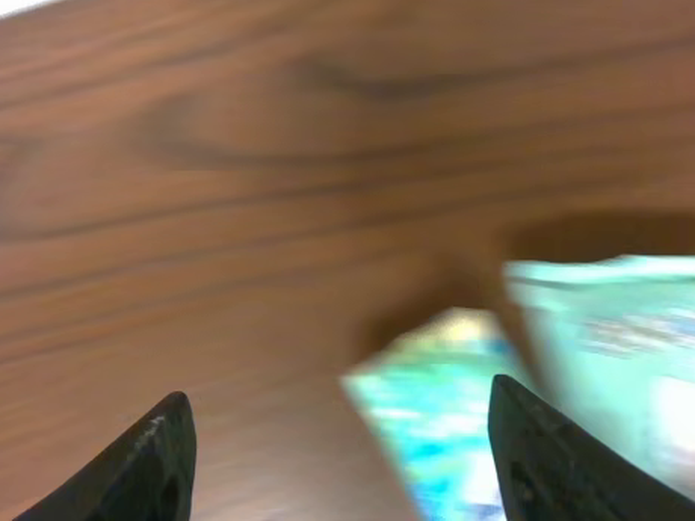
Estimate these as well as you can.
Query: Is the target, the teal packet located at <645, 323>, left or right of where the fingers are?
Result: In the photo, the teal packet located at <645, 323> is found to the right of the gripper.
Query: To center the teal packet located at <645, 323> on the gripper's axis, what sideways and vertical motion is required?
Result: Aligning the claw with the teal packet located at <645, 323> in gripper coordinates takes 126 millimetres right and 37 millimetres down.
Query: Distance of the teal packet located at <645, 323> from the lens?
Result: From the viewpoint of this photo, the teal packet located at <645, 323> is 194 millimetres away.
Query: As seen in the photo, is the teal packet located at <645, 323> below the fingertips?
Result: No.
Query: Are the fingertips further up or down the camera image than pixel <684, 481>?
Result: The fingertips are further up in the camera image.
